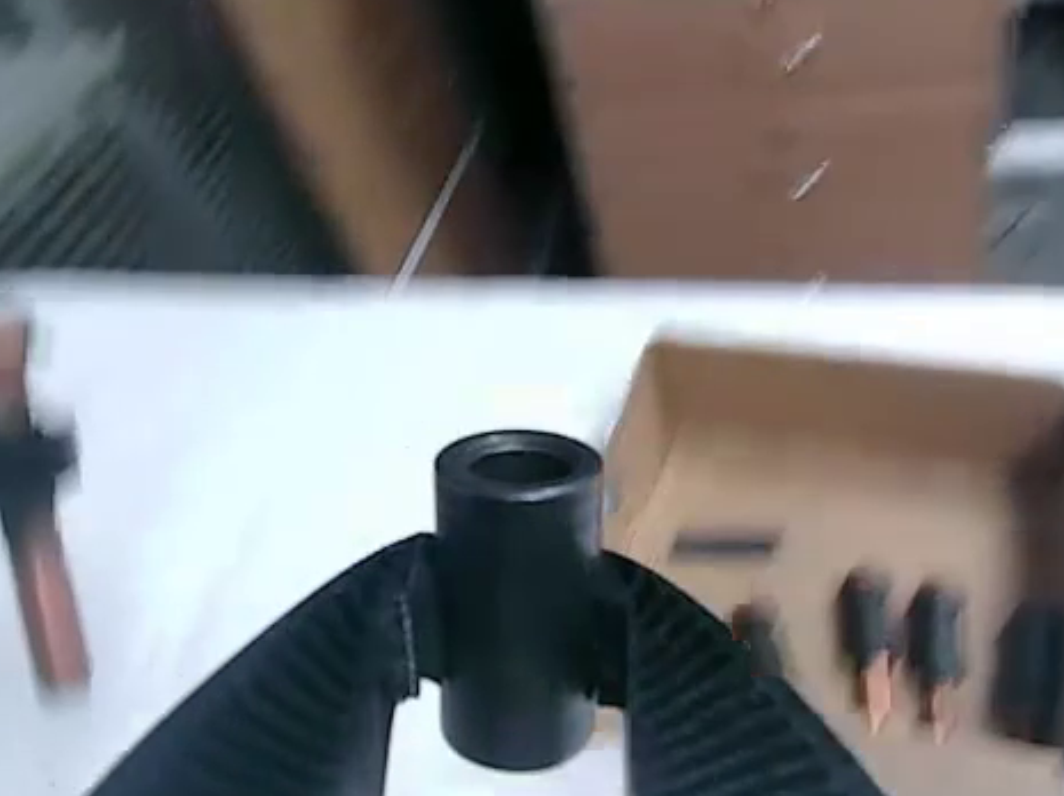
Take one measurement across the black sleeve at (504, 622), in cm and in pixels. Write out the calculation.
Real span ≈ 4.6 cm
Endpoints: (502, 769), (507, 431)
Span in the image = √((507 − 502)² + (769 − 431)²) = 338 px
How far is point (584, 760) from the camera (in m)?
0.42
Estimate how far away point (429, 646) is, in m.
0.13
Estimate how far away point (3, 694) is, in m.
0.51
